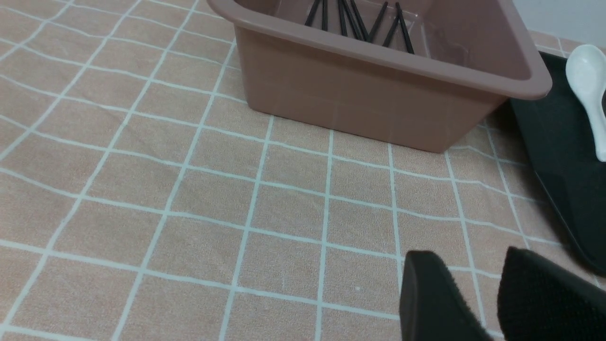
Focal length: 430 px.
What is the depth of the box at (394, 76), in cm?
31.9
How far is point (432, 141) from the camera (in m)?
0.376
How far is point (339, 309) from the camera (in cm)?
27.7
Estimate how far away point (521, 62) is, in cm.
32.9
